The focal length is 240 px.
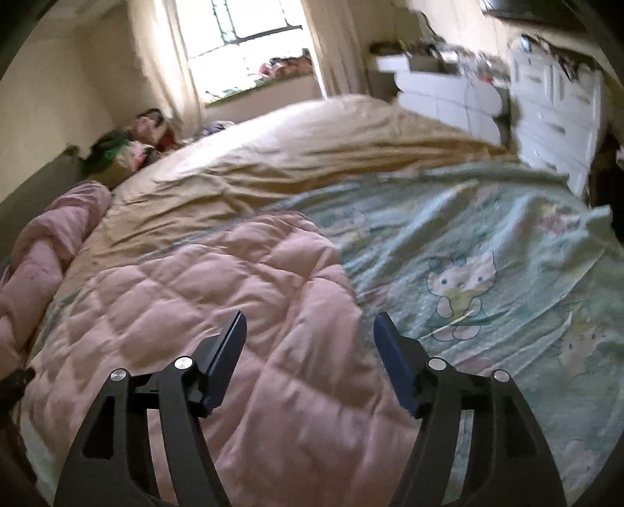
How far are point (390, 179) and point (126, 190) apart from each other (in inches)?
57.24

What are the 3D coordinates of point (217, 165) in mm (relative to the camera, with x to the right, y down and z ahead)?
(-306, -299, 713)

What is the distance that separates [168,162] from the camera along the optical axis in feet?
3.77

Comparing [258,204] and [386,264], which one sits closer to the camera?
[386,264]

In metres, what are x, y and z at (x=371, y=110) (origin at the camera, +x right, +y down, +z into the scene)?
(0.243, -0.580, 0.806)

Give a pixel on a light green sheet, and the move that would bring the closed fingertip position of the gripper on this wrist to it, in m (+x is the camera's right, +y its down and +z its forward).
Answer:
(488, 253), offset (0.213, -0.040, 0.101)

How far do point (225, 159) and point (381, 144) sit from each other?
1.717 feet

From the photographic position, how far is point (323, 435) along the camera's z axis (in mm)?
93

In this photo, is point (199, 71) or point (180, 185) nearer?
point (180, 185)

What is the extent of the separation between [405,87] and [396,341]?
214.1 centimetres

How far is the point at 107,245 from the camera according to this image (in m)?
0.58

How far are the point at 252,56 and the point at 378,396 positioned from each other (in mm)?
3363

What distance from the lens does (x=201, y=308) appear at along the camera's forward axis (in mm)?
173

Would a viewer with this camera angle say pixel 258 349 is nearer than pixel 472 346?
Yes

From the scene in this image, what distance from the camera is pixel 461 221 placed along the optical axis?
27.7cm

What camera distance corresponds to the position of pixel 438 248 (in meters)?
0.26

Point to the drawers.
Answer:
[552, 114]

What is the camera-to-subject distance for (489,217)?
26.8 centimetres

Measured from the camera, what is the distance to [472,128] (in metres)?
1.00
